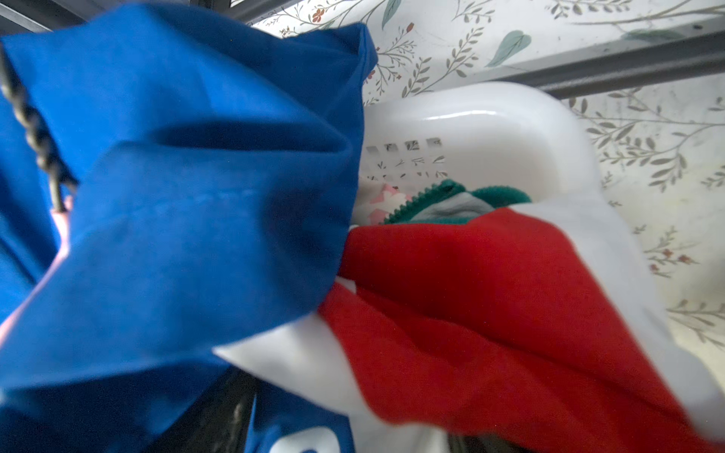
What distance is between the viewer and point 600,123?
0.16 m

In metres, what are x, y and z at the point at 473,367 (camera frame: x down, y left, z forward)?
(0.036, -0.033, 0.068)

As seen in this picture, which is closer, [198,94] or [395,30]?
[198,94]

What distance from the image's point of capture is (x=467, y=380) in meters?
0.07

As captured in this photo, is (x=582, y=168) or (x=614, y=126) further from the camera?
(x=614, y=126)

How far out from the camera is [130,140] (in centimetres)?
7.1

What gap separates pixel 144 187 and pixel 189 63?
0.111 feet

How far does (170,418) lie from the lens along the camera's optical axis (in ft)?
0.28

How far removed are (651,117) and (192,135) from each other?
245 millimetres

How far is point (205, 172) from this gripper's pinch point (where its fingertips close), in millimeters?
79

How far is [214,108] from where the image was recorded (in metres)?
0.07

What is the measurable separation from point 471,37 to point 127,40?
23.3 centimetres

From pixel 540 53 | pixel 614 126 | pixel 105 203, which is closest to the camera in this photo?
pixel 105 203

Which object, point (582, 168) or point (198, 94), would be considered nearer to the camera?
point (198, 94)

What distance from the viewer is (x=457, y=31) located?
215 millimetres

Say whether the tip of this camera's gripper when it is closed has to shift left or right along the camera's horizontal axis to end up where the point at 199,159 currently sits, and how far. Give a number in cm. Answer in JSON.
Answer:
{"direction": "left", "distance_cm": 3.8}

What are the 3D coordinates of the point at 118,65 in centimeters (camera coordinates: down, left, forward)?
(-4.0, 6.4, 7.0)

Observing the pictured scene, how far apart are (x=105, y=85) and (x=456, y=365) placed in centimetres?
12.1

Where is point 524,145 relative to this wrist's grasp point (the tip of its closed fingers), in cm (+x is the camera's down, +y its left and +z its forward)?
(-8.1, -7.3, 1.2)

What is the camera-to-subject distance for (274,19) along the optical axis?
0.32 meters

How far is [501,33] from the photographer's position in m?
0.20

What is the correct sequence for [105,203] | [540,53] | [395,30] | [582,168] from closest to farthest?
[105,203], [582,168], [540,53], [395,30]

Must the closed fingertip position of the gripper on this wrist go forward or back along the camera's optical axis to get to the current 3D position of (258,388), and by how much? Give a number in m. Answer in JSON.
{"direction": "back", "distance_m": 0.018}

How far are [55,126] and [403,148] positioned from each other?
13.1 centimetres

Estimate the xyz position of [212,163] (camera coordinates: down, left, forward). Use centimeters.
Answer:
(-1.3, 3.4, 6.2)

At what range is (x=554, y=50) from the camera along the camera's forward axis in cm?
18.2
